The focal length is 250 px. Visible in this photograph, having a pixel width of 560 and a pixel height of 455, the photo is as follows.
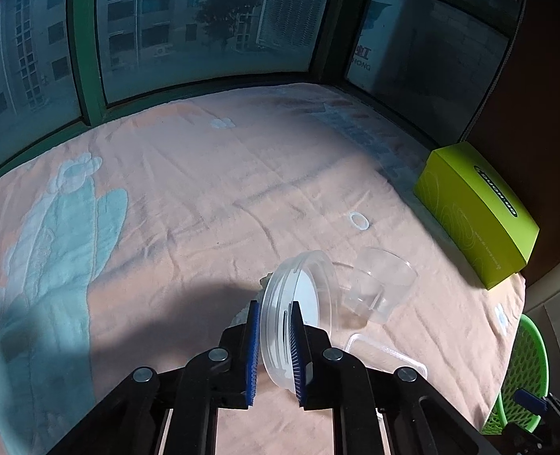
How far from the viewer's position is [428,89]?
0.588 meters

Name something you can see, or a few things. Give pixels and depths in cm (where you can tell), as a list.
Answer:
- pink blanket (201, 199): 26.5 cm
- round clear plastic container (304, 291)

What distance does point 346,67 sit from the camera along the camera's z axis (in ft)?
2.026

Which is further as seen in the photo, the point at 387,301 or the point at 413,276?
the point at 413,276

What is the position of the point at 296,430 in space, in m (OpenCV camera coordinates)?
(0.015, 0.154, 0.139)

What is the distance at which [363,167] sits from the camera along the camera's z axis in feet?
1.193

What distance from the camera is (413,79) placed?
625mm

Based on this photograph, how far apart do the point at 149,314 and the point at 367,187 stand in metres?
0.310

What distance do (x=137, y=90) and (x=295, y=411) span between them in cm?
58.5

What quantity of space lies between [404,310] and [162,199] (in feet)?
0.955

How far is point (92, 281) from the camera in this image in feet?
0.592

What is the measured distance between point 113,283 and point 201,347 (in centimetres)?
10.5

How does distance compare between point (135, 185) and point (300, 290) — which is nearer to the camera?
point (300, 290)

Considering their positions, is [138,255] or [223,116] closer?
[138,255]

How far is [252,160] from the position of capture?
324 millimetres

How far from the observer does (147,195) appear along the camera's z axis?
25.7 cm

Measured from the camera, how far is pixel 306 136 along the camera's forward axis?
1.278ft

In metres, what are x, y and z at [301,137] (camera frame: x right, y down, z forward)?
(0.036, -0.148, 0.384)
